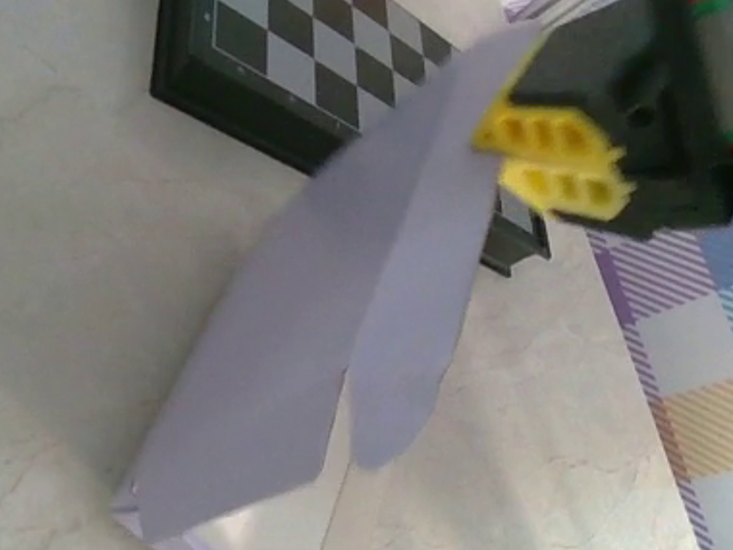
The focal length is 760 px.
Going straight from the board at <286, 14> to the spot at <587, 263> covers 433 millimeters.
Going straight from the spot at <135, 230> to the spot at <280, 527> covers 178 millimeters.
Going straight from the spot at <542, 460> to the spot at <718, 282> covers 339 millimeters.
Going straight from the spot at <452, 498> to the spot at <101, 14> covers 378 millimeters.
Looking through the camera, the board at <286, 14> is about 515 millimeters away.
The depth of the spot at <452, 498> is 505 millimeters.
